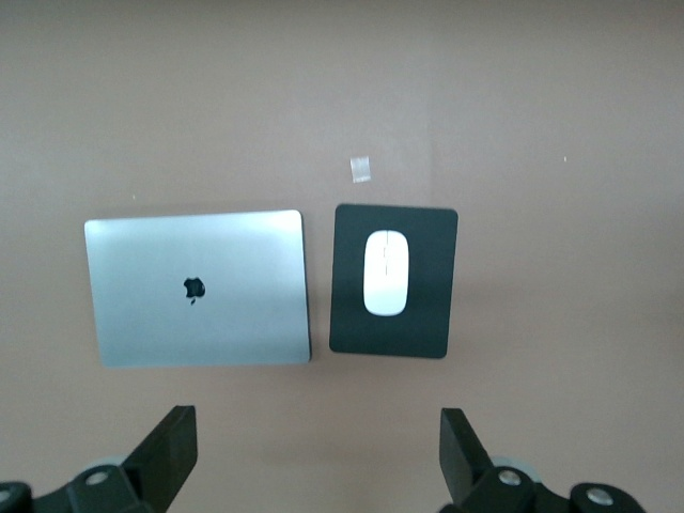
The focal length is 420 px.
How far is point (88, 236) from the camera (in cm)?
57.6
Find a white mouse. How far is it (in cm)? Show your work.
Position in the image: (386, 261)
Edge pixels: (384, 316), (388, 231)
Span in the image = √((388 − 384)² + (316 − 231)²) = 85 px
Actual span ≈ 11.6 cm
Distance from the camera = focal length × actual span ÷ span in the image = 420 × 11.6 ÷ 85 = 57.3 cm
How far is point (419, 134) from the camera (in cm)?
54.0
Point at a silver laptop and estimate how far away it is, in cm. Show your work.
Position in the image: (193, 289)
Edge pixels: (92, 296), (304, 286)
Span in the image = √((304 − 92)² + (296 − 286)²) = 212 px
Actual span ≈ 30.7 cm
Distance from the camera = focal length × actual span ÷ span in the image = 420 × 30.7 ÷ 212 = 60.8 cm
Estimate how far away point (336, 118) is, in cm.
54.3
